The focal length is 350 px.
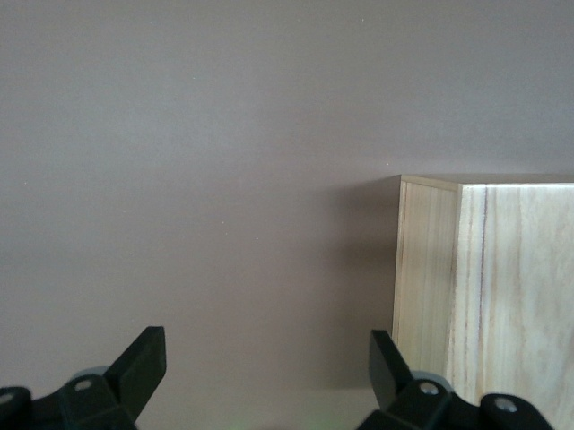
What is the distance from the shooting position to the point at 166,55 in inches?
22.10

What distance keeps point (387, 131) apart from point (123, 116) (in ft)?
1.453

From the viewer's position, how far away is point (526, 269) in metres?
0.410

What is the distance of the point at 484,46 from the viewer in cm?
56.7

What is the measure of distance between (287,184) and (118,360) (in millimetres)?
492

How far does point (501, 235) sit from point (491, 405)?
0.355 meters

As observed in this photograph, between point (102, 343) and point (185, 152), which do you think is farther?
point (102, 343)

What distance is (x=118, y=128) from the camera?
1.902 feet

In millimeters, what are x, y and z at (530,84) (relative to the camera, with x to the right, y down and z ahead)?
(404, -226, 578)

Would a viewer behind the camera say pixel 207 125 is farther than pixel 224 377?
No

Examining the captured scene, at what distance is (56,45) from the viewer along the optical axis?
0.556 m

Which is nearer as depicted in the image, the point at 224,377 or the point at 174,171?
the point at 174,171

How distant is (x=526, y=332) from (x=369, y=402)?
1.169 feet

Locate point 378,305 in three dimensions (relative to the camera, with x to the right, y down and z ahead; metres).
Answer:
(0.164, 0.160, 0.638)

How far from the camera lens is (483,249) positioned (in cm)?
40.4

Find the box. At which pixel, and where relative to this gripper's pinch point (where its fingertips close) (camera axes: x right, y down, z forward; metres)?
(484, 287), offset (0.243, 0.019, 0.248)

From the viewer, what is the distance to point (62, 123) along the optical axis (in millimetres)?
577

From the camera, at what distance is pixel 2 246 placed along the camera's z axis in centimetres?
61.0
